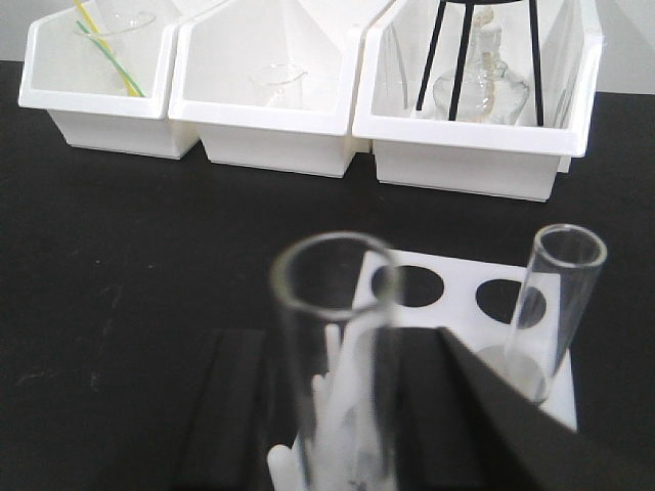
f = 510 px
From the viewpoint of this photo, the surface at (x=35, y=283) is 0.349 meters away.
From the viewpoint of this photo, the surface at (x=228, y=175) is 0.443 meters away.
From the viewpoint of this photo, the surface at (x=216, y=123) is 0.403 meters away.
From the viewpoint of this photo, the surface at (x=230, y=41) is 0.466 meters away.
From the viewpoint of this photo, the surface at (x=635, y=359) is 0.268 meters away.
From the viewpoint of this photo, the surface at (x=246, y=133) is 0.421 meters away.
